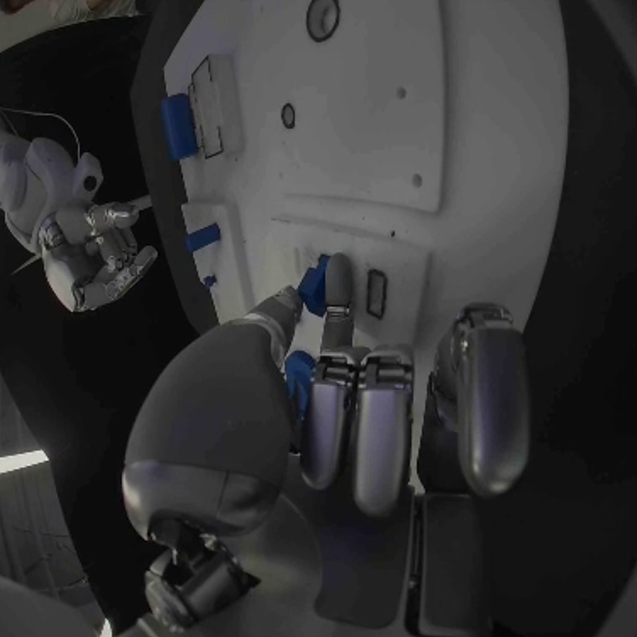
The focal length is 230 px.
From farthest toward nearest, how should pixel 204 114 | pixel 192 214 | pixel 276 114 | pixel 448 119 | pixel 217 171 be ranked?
pixel 192 214
pixel 217 171
pixel 204 114
pixel 276 114
pixel 448 119

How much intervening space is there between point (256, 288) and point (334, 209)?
0.12 m

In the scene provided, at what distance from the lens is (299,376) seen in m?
0.20

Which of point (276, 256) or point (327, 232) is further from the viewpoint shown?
point (276, 256)

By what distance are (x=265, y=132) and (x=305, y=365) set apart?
148mm

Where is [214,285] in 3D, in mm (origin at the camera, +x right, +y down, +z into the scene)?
(-126, -33, 263)

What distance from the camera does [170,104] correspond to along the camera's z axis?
16.0 cm

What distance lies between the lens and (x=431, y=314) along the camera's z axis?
0.349ft

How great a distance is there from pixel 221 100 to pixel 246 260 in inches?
4.52

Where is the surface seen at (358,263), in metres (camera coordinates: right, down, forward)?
(0.022, -0.024, 0.124)

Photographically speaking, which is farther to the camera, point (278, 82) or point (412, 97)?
point (278, 82)

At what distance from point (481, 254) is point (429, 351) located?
0.158ft

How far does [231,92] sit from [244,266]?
125mm

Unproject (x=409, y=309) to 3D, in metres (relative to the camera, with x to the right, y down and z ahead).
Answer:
(0.045, -0.004, 0.112)

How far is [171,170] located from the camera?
291mm

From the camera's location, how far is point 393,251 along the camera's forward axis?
107 millimetres

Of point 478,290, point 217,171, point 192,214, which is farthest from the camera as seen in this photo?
point 192,214

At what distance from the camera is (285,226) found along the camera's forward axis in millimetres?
151

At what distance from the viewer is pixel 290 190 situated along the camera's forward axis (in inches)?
5.20

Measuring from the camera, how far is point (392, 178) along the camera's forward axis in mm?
87

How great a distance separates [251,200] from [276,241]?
3.9 centimetres

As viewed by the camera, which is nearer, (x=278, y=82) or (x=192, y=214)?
(x=278, y=82)

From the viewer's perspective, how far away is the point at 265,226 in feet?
0.57
